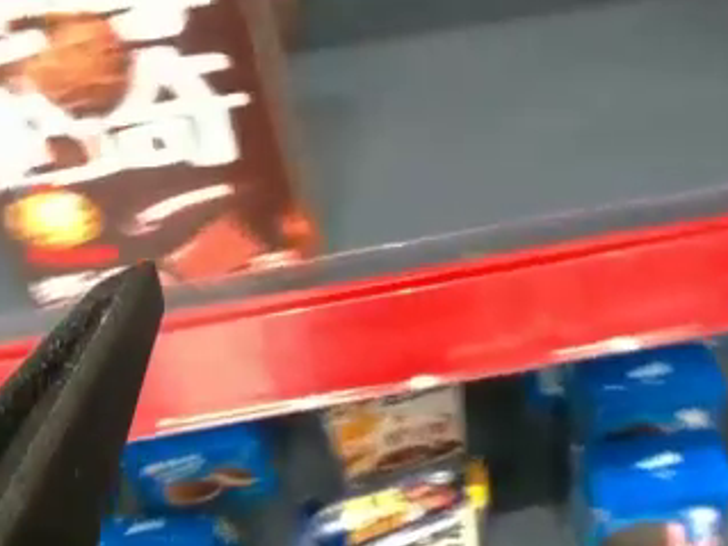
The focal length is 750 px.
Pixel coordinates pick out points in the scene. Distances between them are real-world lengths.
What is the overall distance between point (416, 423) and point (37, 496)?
496mm

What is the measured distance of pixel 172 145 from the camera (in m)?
0.20

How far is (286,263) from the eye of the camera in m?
0.23

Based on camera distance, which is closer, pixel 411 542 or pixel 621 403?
pixel 411 542

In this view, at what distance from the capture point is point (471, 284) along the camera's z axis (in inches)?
9.15

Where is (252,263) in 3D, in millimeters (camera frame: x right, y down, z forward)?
(-33, -2, 228)

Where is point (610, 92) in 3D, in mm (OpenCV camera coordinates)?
(91, -66, 276)

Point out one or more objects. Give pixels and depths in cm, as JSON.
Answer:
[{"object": "brown box", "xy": [96, 97], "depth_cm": 18.5}]

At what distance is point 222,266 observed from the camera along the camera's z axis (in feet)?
0.74

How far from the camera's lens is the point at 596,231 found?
234mm

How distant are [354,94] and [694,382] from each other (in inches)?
13.55

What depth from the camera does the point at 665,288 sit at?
23.8cm

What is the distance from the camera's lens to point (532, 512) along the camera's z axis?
57.0 cm

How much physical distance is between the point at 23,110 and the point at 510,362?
0.16 m

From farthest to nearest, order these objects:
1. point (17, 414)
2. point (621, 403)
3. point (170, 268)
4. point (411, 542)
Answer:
point (621, 403) > point (411, 542) > point (170, 268) > point (17, 414)

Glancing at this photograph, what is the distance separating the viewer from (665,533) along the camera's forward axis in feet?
1.54

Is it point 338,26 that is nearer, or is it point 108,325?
point 108,325

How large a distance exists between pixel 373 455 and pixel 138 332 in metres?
0.48
